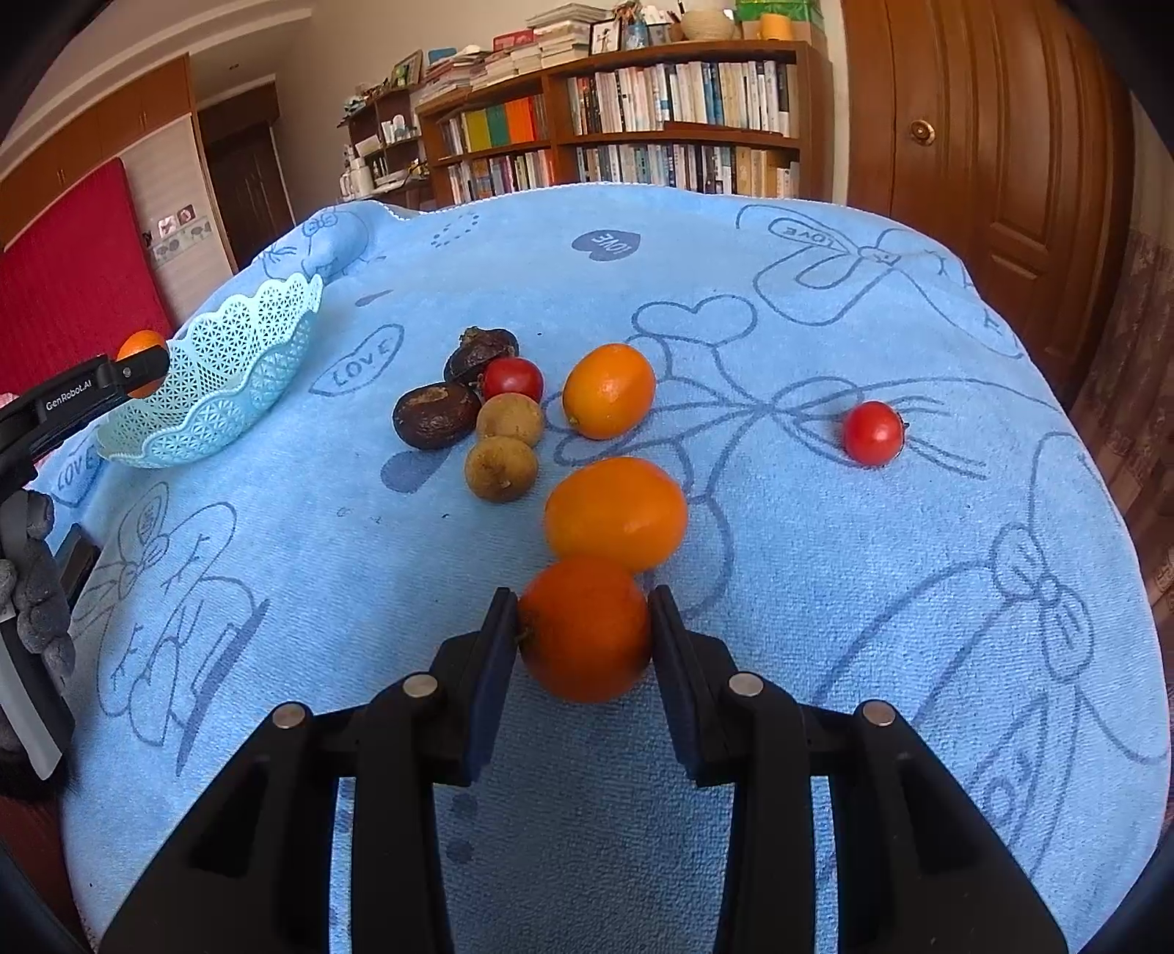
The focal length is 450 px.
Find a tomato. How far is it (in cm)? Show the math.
Location: (507, 376)
Endpoints: (484, 378), (543, 379)
Span in pixels = sqrt((543 - 484)**2 + (379 - 378)**2) = 59 px
Actual span ~ 2.8 cm
Depth = focal length * actual span / span in pixels = 450 * 2.8 / 59 = 21.4 cm
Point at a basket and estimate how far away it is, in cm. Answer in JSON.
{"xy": [234, 359], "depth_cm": 30.1}
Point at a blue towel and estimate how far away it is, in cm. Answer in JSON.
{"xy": [963, 581], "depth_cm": 12.0}
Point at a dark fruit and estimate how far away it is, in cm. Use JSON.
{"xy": [434, 415], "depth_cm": 18.9}
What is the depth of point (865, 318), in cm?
23.9
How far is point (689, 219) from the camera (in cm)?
39.6
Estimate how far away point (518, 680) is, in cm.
12.5
